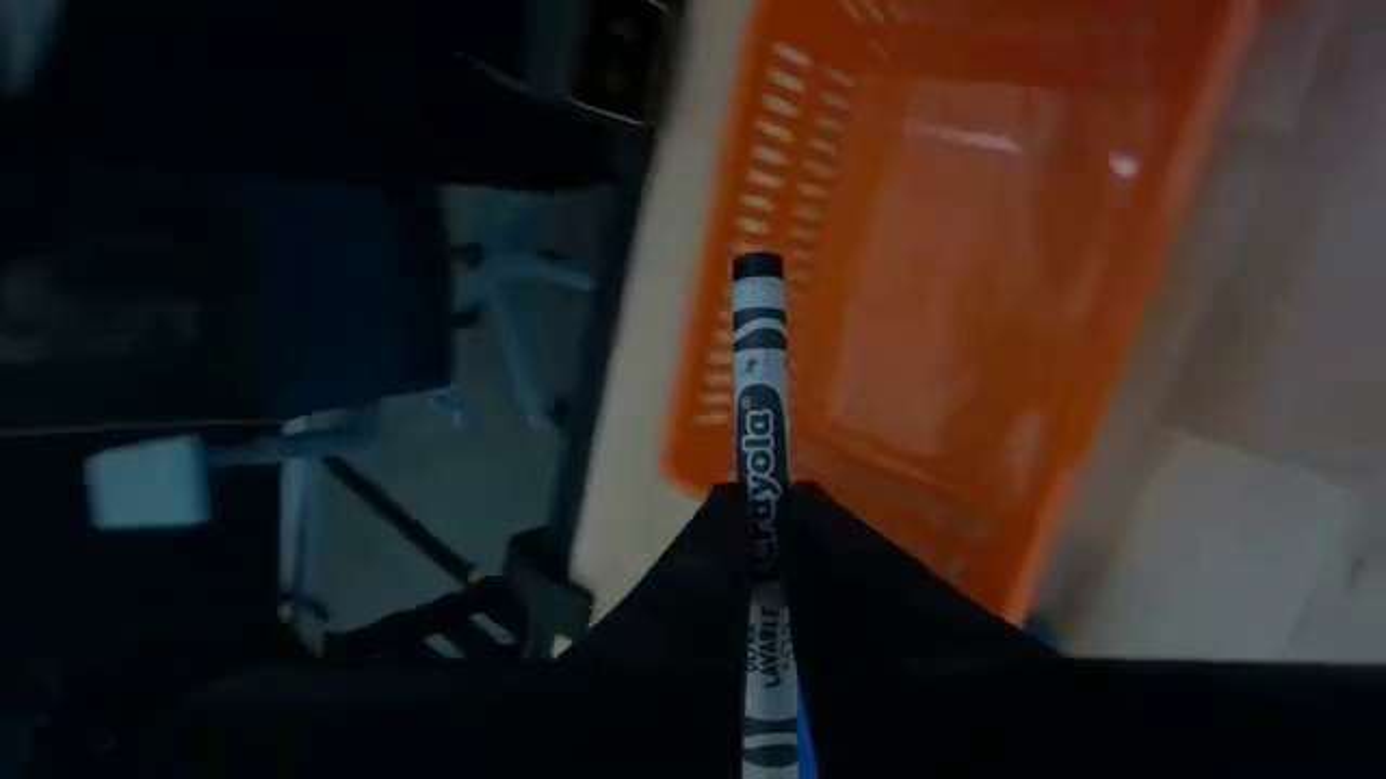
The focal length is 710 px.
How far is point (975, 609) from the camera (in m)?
0.068
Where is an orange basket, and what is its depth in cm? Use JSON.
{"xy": [969, 137], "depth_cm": 20.9}
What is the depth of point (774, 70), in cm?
19.8
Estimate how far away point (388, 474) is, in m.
1.938
